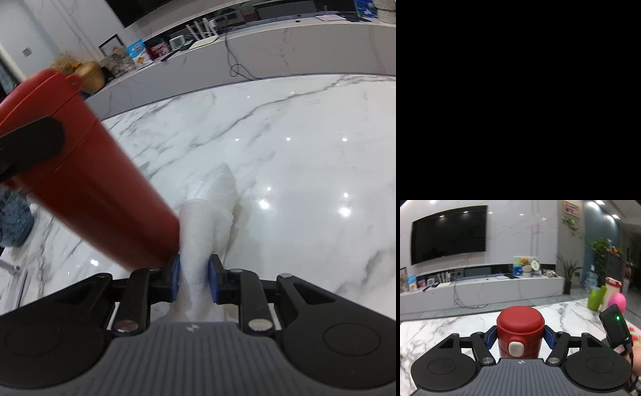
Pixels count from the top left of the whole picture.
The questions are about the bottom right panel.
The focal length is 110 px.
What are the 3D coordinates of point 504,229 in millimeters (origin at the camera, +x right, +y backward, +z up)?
(-239, -1378, 1028)

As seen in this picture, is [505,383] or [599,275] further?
[599,275]

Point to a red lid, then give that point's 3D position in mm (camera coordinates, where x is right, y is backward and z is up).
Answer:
[613, 282], at (419, -381, 83)

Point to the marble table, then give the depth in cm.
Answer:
(445,328), 35.7 cm

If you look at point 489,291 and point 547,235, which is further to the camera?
point 547,235

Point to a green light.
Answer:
(617,317)

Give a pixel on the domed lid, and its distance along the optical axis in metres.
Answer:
(520, 320), 0.117 metres

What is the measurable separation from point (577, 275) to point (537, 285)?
118.2 cm

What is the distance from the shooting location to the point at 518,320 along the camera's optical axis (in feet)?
0.389

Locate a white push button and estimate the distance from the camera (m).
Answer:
[516, 348], 0.108 m

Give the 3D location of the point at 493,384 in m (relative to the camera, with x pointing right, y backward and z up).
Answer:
(-0.013, -0.041, -0.040)

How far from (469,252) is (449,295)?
617 millimetres

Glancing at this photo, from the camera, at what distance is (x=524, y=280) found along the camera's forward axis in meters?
1.527

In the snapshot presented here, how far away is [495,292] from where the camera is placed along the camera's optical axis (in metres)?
1.452

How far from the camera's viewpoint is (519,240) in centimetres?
152.2

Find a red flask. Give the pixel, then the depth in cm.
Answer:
[520,334], 11.0 cm

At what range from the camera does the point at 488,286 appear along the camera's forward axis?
4.560ft

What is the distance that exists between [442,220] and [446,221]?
8.8 centimetres

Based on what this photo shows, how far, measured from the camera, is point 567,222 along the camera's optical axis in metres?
1.618

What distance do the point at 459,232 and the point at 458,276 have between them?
2.042ft

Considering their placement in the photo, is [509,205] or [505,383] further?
[509,205]

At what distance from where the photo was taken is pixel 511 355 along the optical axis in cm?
11.8

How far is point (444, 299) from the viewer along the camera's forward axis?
1228mm
